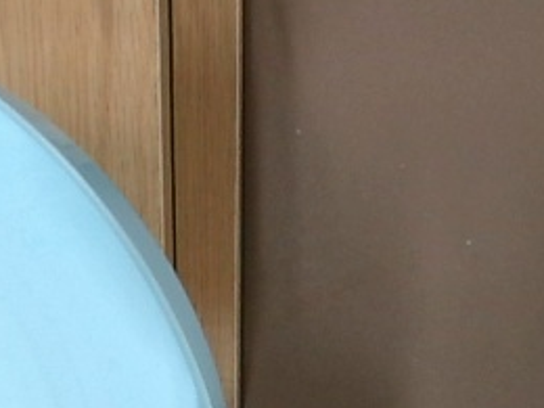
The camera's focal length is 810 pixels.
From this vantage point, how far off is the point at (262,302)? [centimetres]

The point at (262,302) sits about 45.5 cm away.

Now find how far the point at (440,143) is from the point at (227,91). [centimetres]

That's roughly 11.2 cm.

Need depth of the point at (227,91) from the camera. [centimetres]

Approximately 40.3 cm.

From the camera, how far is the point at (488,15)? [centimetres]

The depth is 39.1 cm.

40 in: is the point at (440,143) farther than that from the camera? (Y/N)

N.

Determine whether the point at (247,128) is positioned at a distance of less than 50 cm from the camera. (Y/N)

Y.

